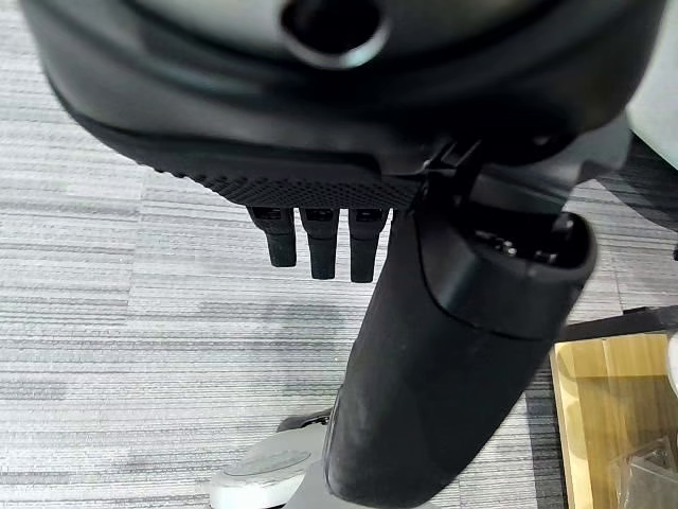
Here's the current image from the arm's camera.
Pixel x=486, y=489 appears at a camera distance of 21 in.
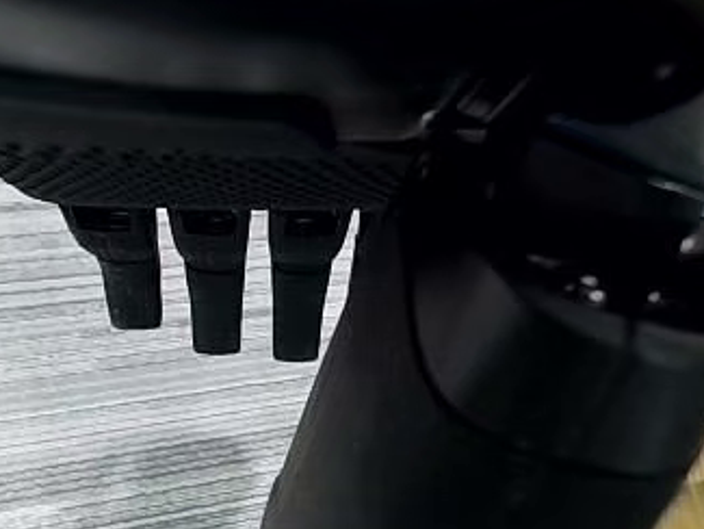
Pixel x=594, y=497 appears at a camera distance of 2 in.
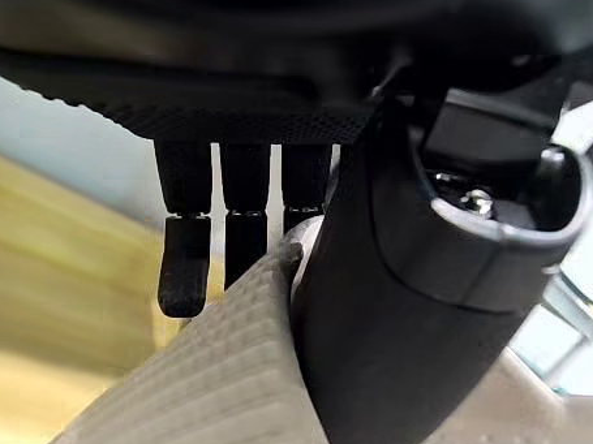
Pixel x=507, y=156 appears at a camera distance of 2 in.
